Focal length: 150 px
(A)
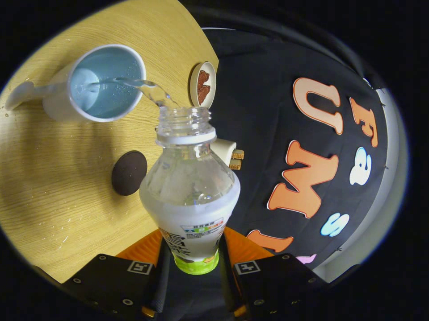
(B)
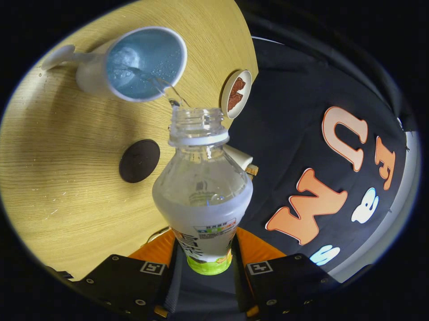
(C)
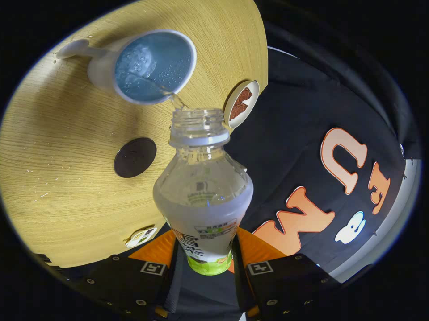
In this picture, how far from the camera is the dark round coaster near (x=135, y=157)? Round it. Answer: 28 centimetres
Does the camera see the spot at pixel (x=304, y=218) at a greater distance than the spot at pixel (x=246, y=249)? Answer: yep
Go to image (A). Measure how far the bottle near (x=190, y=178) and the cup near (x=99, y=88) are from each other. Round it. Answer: 20 centimetres
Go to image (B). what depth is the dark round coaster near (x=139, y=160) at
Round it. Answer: 28 centimetres
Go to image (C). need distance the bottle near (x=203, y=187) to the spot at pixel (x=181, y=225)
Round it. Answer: 3 centimetres
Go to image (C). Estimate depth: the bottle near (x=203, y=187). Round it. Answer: 7 centimetres
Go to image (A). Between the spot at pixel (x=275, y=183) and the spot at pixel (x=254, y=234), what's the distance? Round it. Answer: 32 centimetres
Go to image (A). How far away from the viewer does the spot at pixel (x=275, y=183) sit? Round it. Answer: 60 centimetres
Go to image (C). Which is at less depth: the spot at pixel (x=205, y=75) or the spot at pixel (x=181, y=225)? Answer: the spot at pixel (x=181, y=225)
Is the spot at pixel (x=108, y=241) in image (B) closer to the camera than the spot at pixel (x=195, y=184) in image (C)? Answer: nope
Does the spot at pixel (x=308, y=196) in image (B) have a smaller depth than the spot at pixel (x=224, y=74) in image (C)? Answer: nope
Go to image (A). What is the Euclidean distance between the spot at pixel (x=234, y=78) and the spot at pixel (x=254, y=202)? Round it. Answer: 68 centimetres
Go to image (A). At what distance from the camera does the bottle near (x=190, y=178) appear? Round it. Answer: 7 centimetres
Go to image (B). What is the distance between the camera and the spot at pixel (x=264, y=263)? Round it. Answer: 6 centimetres
